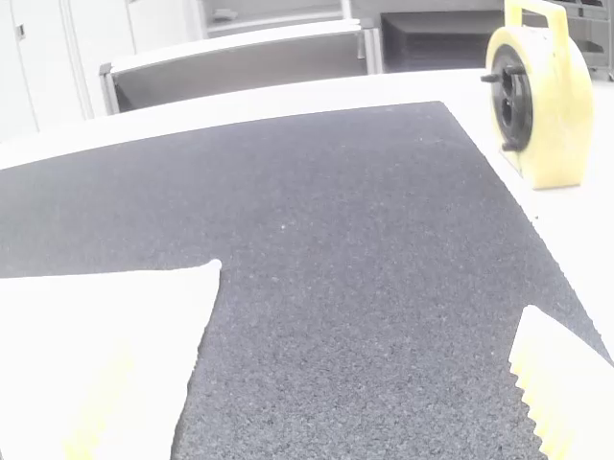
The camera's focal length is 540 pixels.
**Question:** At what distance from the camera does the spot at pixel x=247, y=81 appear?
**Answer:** 56.9 in

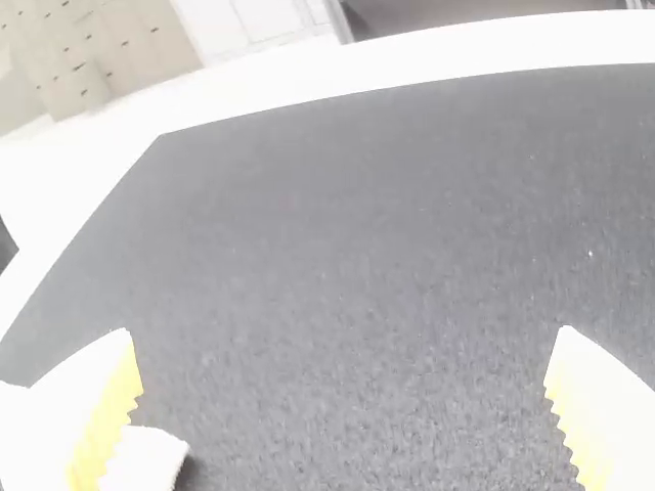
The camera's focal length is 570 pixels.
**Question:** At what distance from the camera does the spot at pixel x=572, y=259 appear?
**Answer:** 17.0 in

